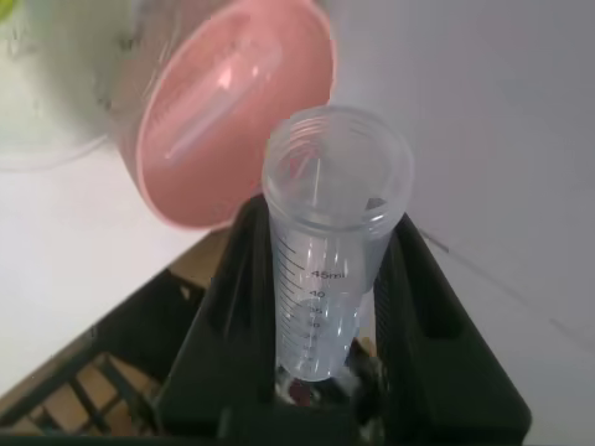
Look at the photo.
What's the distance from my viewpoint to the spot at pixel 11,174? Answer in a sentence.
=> From the viewpoint of this photo, the spot at pixel 11,174 is 8.9 inches away.
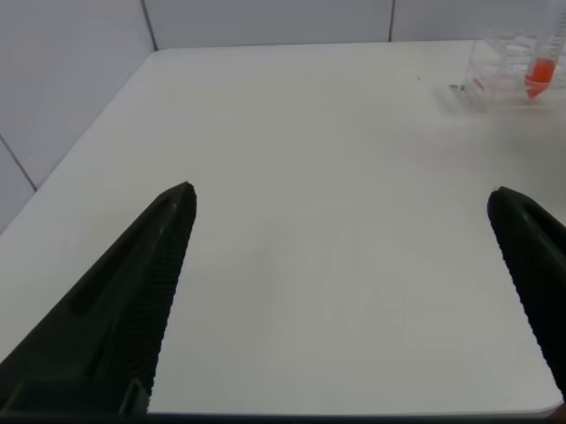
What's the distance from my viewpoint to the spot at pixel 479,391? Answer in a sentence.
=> From the viewpoint of this photo, the spot at pixel 479,391 is 8.4 inches away.
